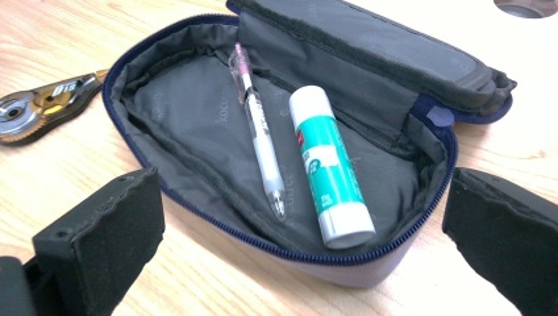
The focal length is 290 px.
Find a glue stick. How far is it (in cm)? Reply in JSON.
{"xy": [348, 229], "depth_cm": 12.8}
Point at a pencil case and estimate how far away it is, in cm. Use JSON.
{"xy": [405, 86], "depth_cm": 15.6}
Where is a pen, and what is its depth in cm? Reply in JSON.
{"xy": [238, 62], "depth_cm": 21.1}
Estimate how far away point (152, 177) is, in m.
0.08
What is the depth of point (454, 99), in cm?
14.2
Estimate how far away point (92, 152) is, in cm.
21.0
